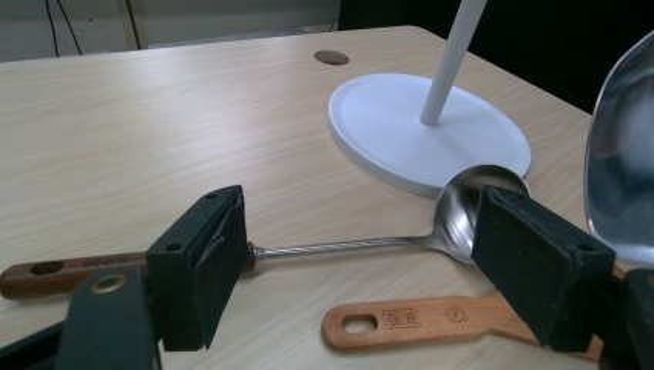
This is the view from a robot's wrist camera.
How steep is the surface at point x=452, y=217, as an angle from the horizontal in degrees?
around 48 degrees
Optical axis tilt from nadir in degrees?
around 47 degrees
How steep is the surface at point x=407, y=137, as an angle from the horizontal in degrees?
around 1 degree
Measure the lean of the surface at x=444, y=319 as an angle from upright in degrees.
around 89 degrees
